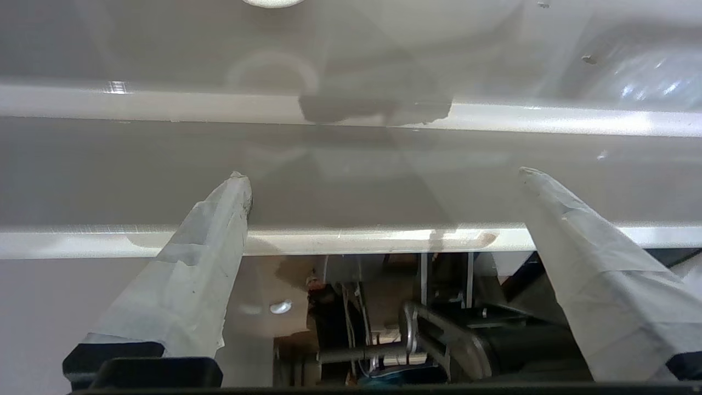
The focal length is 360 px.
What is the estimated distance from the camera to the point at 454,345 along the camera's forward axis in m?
0.526

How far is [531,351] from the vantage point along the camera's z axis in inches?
17.27
